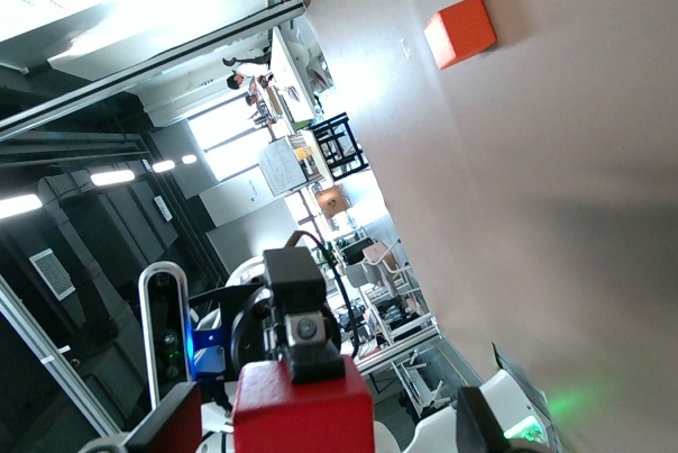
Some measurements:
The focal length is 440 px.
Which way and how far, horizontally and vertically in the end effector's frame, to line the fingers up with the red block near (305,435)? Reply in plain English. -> To center the red block near (305,435) on the tool axis, the gripper moves 1.3 cm left and 2.6 cm down.
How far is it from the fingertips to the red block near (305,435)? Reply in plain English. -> The gap from the gripper tips to the red block near (305,435) is around 3.4 cm.
